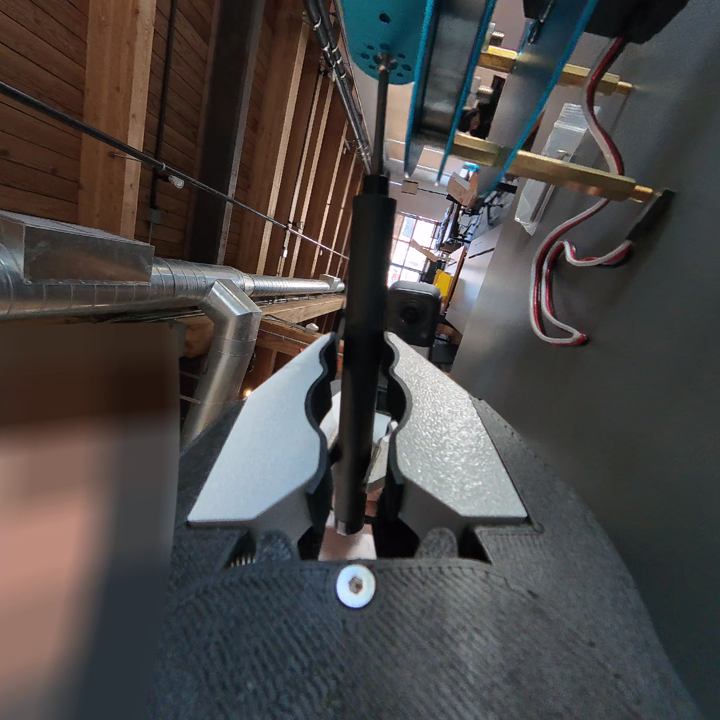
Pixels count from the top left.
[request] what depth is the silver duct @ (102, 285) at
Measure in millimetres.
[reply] It's roughly 1685 millimetres from the lens.
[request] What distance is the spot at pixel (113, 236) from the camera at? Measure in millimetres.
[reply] About 1744 millimetres from the camera.
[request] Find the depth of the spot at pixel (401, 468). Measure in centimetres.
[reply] It's 7 centimetres away.
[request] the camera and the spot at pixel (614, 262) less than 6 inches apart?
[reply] Yes
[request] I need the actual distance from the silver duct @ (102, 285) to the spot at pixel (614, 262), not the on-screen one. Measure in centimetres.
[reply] It comes to 215 centimetres.
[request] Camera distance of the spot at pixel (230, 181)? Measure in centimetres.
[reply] Approximately 304 centimetres.
